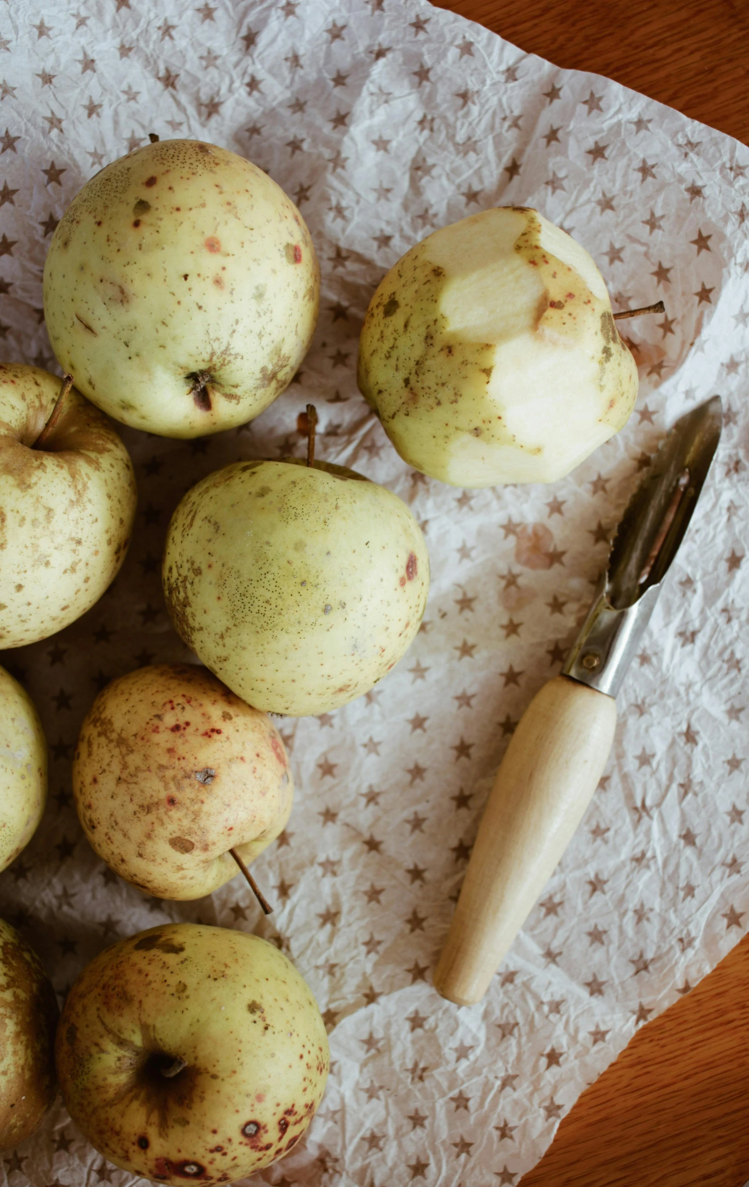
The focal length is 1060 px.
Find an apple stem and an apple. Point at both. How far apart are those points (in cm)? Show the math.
Apple stem: pixel (55, 412), depth: about 26.7 cm
Apple: pixel (182, 290), depth: about 25.1 cm
Difference in the image plane: about 4.4 cm
Depth difference = 26.7 - 25.1 = 1.6 cm
Total distance = sqrt(difference in the image plane^2 + depth difference^2) = sqrt(4.4^2 + 1.6^2) = 4.7 cm
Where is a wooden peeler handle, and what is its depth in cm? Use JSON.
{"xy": [525, 828], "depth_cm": 29.9}
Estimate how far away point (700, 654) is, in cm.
32.4
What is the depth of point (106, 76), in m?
0.320
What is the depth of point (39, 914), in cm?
32.4
